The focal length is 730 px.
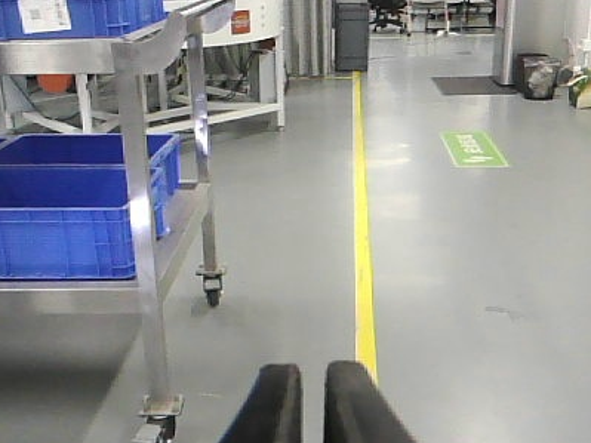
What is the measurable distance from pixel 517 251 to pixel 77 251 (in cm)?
165.1

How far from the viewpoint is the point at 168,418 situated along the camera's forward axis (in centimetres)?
157.8

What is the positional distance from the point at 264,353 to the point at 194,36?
2.832 feet

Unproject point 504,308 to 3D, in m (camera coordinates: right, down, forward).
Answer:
(0.630, 0.265, 2.205)

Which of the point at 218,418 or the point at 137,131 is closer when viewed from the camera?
the point at 137,131

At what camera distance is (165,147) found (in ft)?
6.448

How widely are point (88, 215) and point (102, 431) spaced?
52.2 cm

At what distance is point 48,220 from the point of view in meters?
1.518

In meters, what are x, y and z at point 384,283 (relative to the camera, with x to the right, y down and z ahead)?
(0.290, 0.205, 2.391)

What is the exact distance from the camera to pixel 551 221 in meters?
2.900

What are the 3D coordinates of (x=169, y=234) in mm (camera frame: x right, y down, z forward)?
(-307, 33, 1789)

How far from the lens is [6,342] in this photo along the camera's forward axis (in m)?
2.097

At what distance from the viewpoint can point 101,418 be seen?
1.731m

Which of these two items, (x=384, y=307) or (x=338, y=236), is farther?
(x=338, y=236)

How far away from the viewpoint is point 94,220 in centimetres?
151.4

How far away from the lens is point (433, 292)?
2.314 metres

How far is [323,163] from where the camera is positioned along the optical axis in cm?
372.3

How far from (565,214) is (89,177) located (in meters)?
1.981

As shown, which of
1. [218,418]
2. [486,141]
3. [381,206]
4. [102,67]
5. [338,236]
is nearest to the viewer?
[102,67]

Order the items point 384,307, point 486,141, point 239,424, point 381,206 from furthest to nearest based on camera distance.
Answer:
point 486,141
point 381,206
point 384,307
point 239,424

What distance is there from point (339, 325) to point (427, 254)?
61.7cm

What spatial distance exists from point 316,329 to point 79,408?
0.681 metres

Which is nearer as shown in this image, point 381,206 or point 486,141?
point 381,206
